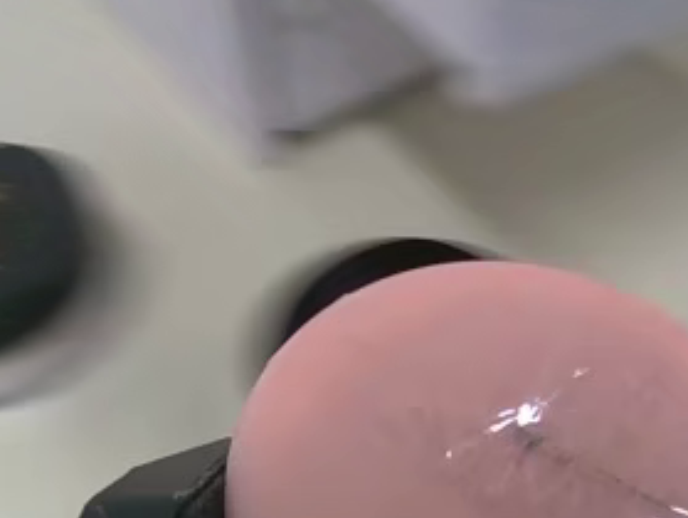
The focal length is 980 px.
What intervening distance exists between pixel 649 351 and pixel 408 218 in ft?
0.472

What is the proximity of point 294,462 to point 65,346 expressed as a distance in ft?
0.417

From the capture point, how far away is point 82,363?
0.211 meters

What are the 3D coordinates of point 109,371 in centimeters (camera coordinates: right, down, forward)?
(-5.0, 2.4, 20.9)

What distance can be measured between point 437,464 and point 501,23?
81mm

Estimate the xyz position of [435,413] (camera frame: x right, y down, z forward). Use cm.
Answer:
(0.8, 1.4, 8.5)

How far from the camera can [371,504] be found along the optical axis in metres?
0.080

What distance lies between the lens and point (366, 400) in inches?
3.39

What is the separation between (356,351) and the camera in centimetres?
9.0

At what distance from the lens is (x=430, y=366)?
0.088 m

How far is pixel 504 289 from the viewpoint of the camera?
0.094m

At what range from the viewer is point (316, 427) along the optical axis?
84 mm

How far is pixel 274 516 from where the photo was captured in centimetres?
7.9

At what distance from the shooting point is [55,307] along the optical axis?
19.4cm

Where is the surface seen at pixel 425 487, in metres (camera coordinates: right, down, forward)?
(0.007, 0.019, 0.081)
